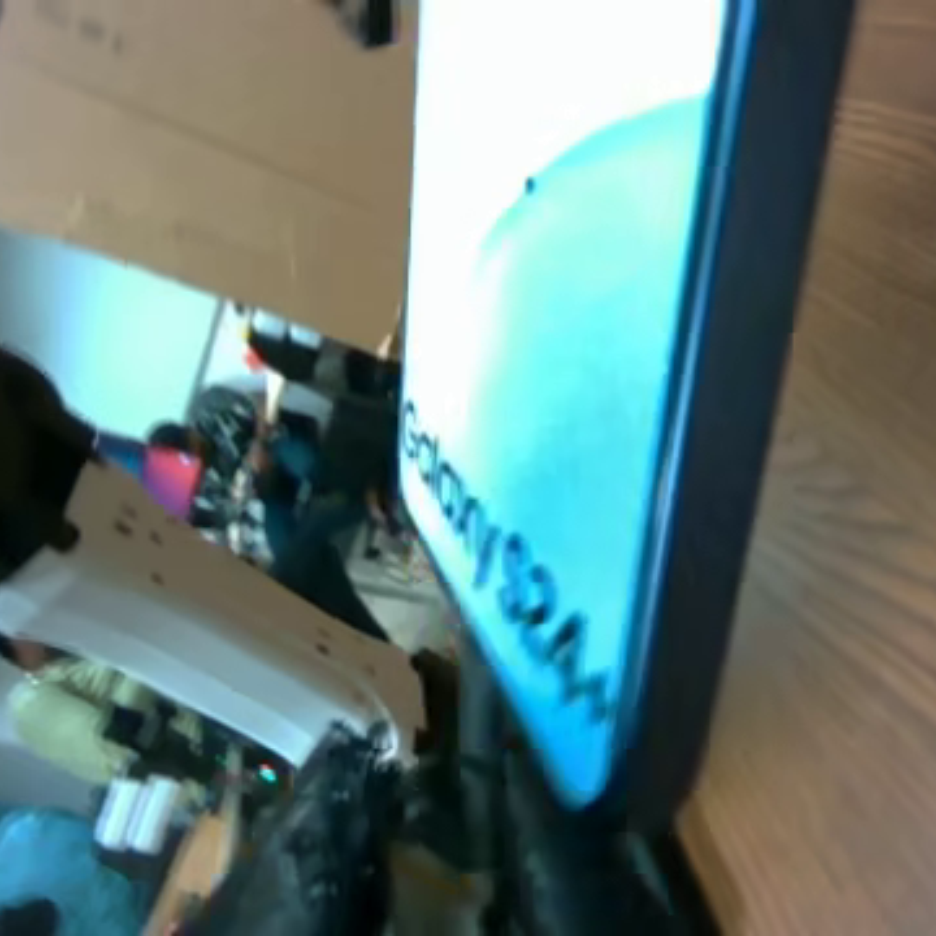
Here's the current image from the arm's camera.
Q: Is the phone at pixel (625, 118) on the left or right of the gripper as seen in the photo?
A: Easy: right.
